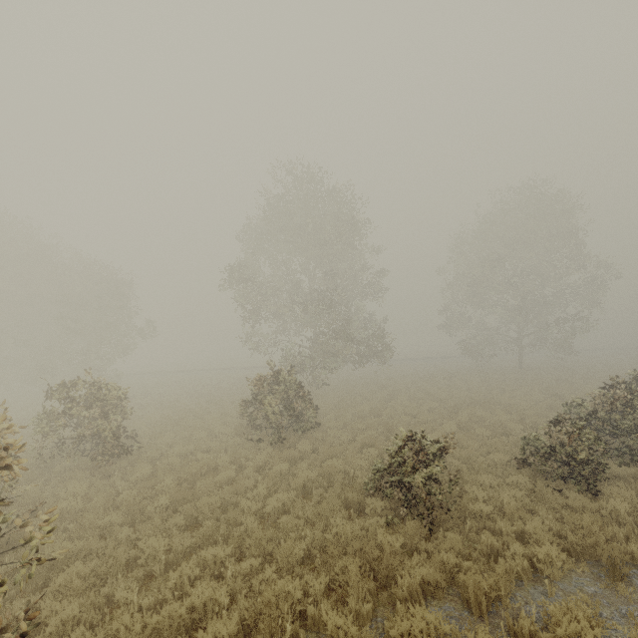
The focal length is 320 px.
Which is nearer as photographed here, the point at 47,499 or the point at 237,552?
the point at 237,552

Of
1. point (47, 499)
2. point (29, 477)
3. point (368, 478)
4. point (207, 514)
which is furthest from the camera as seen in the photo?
point (29, 477)

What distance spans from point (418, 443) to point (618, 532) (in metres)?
4.15

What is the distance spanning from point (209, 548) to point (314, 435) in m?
7.63

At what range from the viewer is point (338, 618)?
14.9ft

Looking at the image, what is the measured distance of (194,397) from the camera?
82.3ft

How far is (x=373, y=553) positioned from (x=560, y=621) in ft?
9.76

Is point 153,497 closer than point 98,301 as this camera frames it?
Yes

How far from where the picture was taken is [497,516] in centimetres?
781

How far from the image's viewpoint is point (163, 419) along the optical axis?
704 inches

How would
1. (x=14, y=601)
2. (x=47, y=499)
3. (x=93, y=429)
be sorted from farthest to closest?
(x=93, y=429) > (x=47, y=499) > (x=14, y=601)

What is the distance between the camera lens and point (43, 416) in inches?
457

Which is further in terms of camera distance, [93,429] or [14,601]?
[93,429]

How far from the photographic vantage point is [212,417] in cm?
1764

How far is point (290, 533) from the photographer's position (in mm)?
7305

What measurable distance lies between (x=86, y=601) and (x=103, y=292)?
28.4m

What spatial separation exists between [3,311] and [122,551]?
30.4 metres

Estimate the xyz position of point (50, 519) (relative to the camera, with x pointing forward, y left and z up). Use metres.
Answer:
(5.04, 4.24, -3.17)

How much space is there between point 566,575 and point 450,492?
234 centimetres

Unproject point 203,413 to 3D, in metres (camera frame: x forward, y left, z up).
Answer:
(19.38, 6.99, -5.72)

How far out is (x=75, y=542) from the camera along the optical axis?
7.48 metres

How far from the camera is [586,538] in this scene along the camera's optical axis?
21.3 ft
